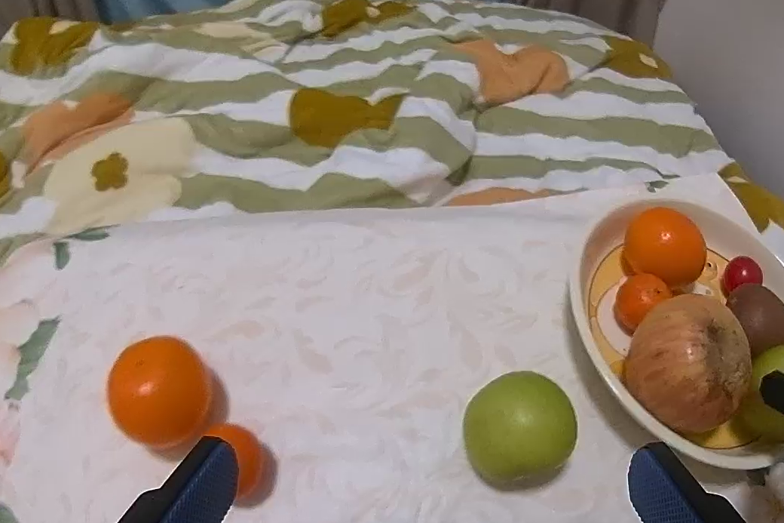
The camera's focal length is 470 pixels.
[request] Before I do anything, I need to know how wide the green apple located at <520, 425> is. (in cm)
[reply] 5.1cm.
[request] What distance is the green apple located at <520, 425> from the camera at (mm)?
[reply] 192mm.
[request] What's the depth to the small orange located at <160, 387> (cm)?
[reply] 19.1cm.
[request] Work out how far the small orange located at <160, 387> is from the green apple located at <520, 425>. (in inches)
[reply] 6.6in.
